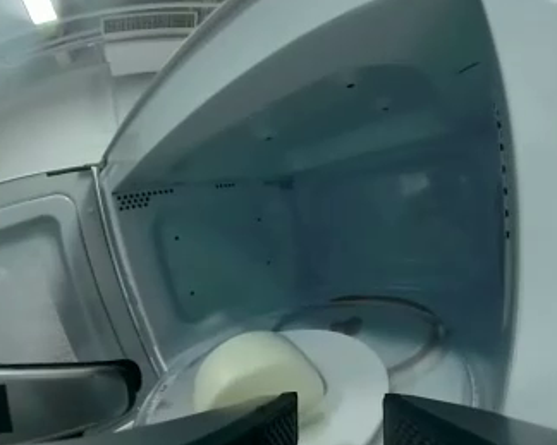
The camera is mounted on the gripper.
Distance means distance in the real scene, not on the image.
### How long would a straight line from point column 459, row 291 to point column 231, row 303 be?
28.4 centimetres

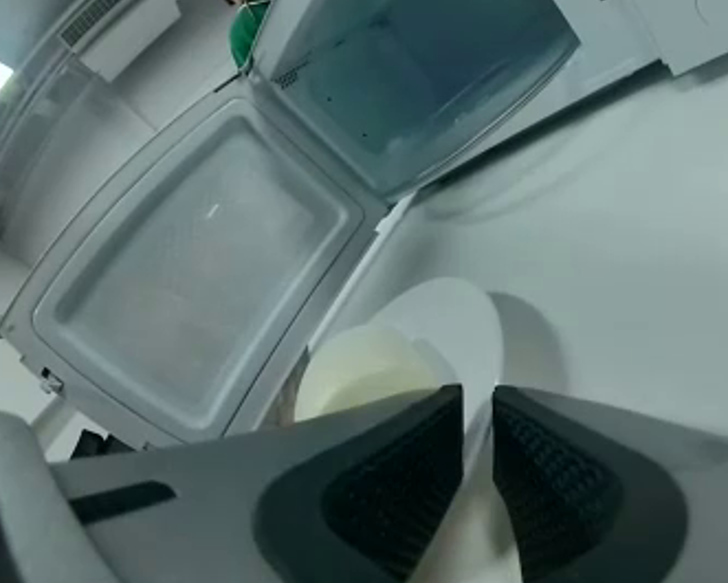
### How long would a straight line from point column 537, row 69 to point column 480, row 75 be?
29.9 centimetres

